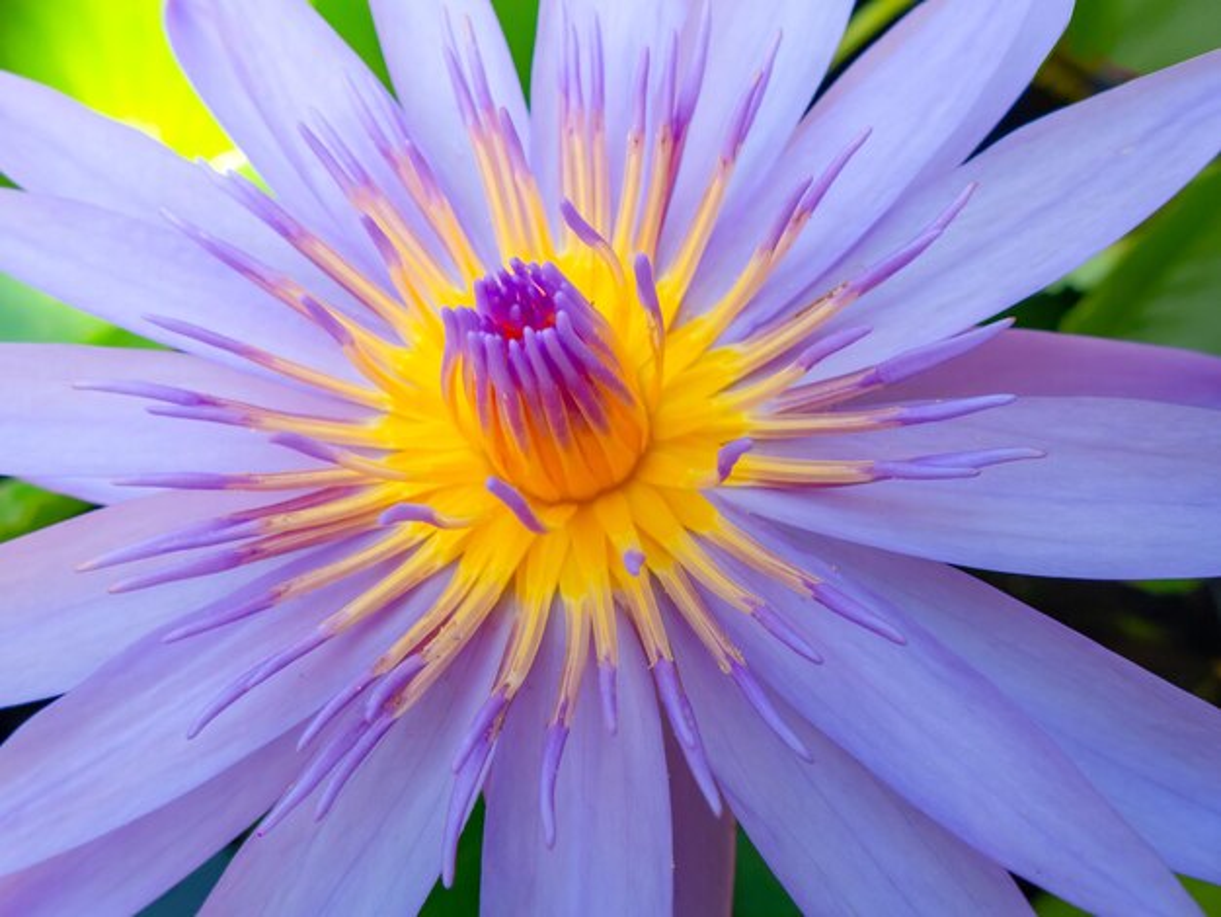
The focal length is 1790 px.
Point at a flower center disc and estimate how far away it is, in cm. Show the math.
Position in the image: (543, 385)
Opposite edges: (484, 278), (601, 492)
Apparent size = √((601 − 484)² + (492 − 278)²) = 244 px
Actual size ≈ 2.2 cm
Depth = focal length × actual size ÷ apparent size = 1790 × 2.2 ÷ 244 = 16.1 cm
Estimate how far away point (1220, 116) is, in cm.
15.3
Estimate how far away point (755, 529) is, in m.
0.161
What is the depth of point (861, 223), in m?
0.164
